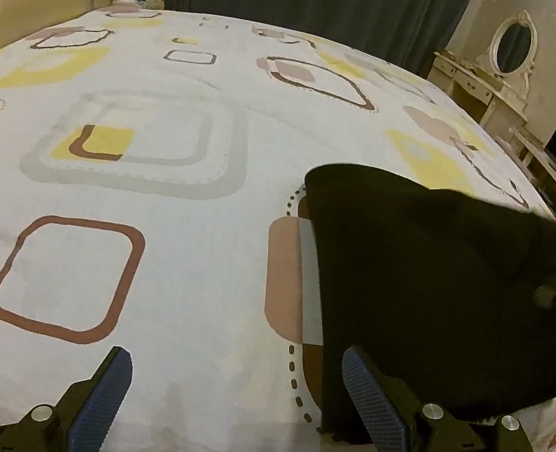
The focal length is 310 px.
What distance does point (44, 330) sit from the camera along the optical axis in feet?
0.45

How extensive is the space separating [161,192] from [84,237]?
0.08 m

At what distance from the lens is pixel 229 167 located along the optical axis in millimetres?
299

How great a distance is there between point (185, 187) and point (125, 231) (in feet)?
0.23

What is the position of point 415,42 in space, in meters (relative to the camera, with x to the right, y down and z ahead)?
(1.456, -1.911, 2.484)

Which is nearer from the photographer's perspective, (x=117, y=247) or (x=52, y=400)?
(x=52, y=400)

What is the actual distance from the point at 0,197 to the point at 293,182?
11.43 inches

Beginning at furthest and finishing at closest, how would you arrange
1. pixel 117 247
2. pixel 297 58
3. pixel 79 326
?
pixel 297 58
pixel 117 247
pixel 79 326

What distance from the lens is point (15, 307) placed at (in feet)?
0.45

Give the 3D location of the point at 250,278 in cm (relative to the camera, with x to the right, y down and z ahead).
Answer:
(-1.9, 3.7, 21.0)

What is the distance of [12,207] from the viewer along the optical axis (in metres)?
0.19

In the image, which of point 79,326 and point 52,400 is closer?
point 52,400

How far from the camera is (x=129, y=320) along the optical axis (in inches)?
6.35

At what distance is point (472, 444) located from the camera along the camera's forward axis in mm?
54

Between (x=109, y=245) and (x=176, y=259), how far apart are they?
51 millimetres

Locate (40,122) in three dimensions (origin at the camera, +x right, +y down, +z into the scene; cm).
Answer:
(-29.2, -14.7, 28.7)

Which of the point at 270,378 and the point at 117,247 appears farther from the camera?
the point at 117,247

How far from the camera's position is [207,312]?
0.597ft

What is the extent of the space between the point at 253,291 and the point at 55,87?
0.47 meters

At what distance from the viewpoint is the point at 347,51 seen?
1216 millimetres

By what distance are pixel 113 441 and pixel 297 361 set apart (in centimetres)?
11.9

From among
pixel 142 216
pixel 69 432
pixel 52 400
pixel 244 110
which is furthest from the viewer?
pixel 244 110

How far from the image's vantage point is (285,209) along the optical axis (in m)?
0.28
